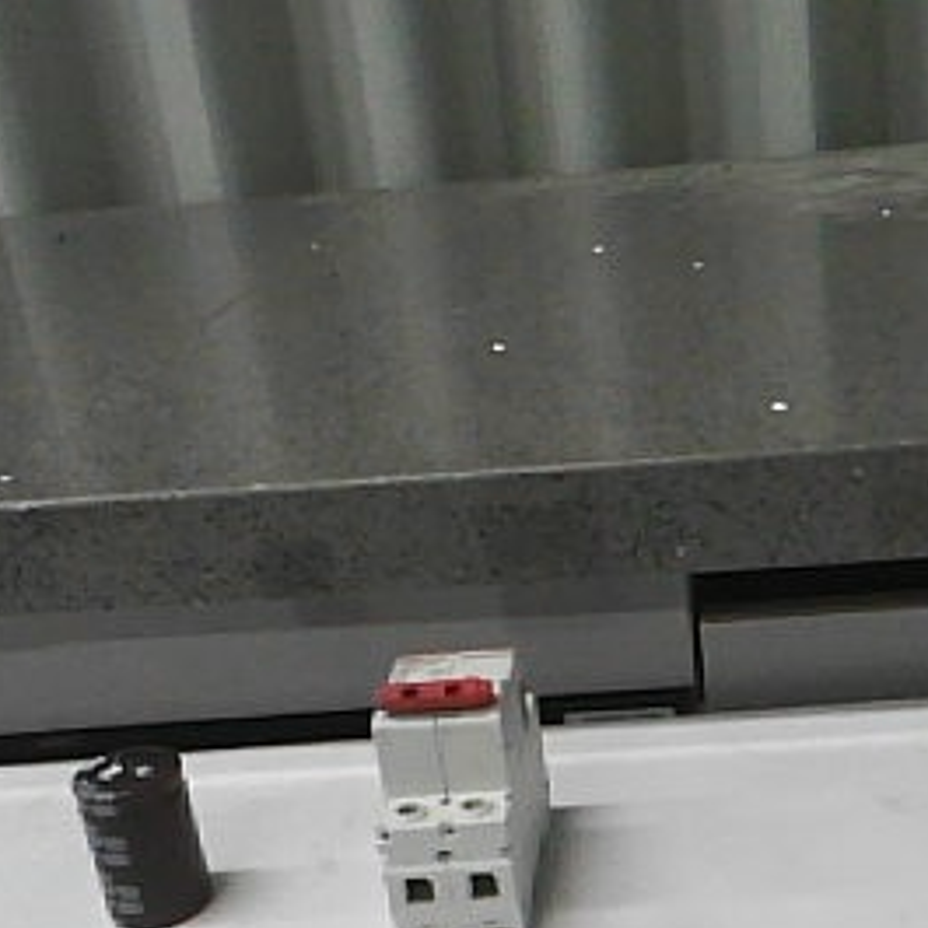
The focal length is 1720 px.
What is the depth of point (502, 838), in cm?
45.7
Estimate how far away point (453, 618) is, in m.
0.582
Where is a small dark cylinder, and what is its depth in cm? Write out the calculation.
Position in the image: (131, 796)
Opposite edges: (121, 751), (165, 927)
Size in pixels = √((165 - 121)² + (927 - 751)²) = 181 px
True size ≈ 5.2 cm
Depth = focal length · true size / size in pixels = 1720 · 5.2 / 181 = 49.4 cm
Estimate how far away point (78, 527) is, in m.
0.551
